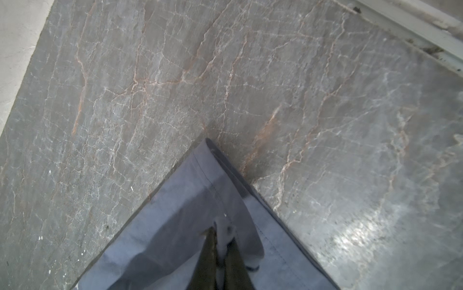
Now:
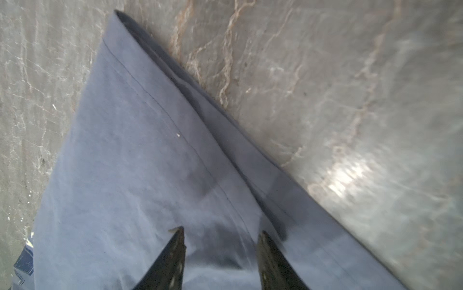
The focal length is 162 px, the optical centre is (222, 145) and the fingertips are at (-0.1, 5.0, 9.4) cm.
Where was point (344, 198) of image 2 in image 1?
out of view
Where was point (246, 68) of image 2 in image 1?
[294, 197]
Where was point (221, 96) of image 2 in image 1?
[274, 211]
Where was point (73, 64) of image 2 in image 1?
[157, 164]
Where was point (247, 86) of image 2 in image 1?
[293, 209]
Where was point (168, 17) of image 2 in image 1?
[239, 154]
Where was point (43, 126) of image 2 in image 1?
[116, 200]
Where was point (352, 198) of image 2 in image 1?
out of view
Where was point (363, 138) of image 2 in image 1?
[378, 260]
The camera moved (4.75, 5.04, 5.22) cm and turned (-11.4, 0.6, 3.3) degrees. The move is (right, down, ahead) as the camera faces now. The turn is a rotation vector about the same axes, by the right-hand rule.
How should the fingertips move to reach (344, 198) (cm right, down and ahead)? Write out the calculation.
Same point in image 1: out of view, so can't triangulate
Depth by eye ≈ 8.8 cm
Right of the camera ≈ 6.7 cm
Down from the camera ≈ 2.7 cm
From the fingertips = (right, down, depth) - fingertips = (6.7, 2.7, 8.8) - (-0.1, 5.0, 9.4) = (6.8, -2.3, -0.6) cm
Would closing now pinch that exact spot? no
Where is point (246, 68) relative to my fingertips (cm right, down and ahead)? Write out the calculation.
Same point in image 1: (294, 197)
Lens distortion: small, but non-square pixels can throw off triangulation
Depth by eye ≈ 9.1 cm
Right of the camera ≈ 1.4 cm
Down from the camera ≈ -4.0 cm
From the fingertips = (right, down, depth) - fingertips = (1.4, -4.0, 9.1) - (-0.1, 5.0, 9.4) = (1.5, -9.0, -0.3) cm
Would closing now pinch that exact spot? no
